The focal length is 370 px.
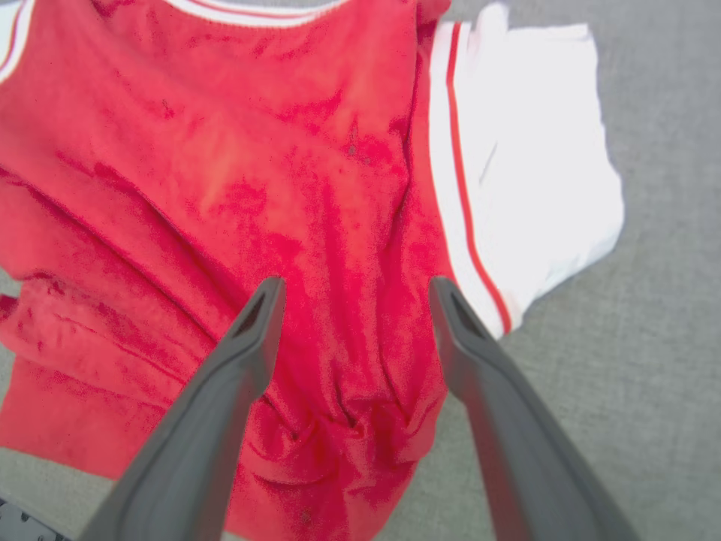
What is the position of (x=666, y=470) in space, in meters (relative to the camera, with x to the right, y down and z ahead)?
(0.108, 0.070, 0.126)

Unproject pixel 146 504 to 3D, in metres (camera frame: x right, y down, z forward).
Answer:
(-0.033, 0.036, 0.054)

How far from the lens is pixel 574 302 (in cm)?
13.9

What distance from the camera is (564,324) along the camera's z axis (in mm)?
138

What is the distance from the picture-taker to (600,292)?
0.455 feet

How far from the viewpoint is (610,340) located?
135 millimetres

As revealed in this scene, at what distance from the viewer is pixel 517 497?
0.194ft

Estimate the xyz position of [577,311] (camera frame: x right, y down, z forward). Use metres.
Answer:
(0.082, 0.015, 0.138)

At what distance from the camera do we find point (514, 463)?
0.06m

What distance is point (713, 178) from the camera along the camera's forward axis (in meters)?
0.15

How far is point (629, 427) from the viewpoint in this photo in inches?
5.09

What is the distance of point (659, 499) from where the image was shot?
123mm
